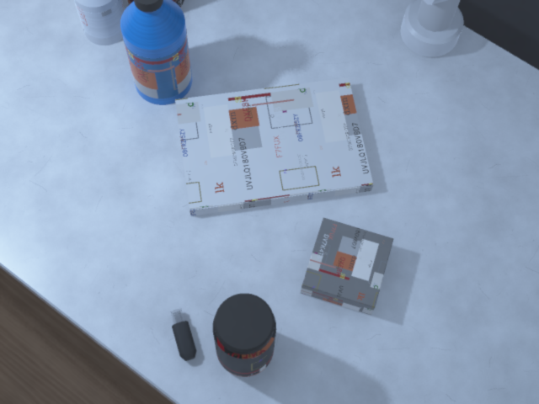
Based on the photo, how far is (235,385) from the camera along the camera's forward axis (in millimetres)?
828

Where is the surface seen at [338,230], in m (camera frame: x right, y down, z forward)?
(0.074, 0.030, 0.867)

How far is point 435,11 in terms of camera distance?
93.1 centimetres

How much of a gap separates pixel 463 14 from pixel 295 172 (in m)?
0.521

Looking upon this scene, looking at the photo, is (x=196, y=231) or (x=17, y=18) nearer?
(x=196, y=231)

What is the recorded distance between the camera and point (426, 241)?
895mm

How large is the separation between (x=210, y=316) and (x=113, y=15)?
371mm

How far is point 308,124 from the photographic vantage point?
93.1 cm

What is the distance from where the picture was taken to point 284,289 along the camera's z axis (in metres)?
0.870

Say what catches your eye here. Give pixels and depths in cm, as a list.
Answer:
- book [271, 146]: 91.9 cm
- jar [244, 334]: 73.5 cm

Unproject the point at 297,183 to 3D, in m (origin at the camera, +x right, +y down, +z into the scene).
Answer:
(0.032, -0.021, 0.902)

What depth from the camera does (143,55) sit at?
0.862 metres

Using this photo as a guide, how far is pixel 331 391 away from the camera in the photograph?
2.716 feet

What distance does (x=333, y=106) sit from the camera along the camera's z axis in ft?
3.089

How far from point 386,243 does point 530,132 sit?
24.0cm

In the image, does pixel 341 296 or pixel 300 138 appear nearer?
pixel 341 296

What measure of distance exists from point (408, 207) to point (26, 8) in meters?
0.532
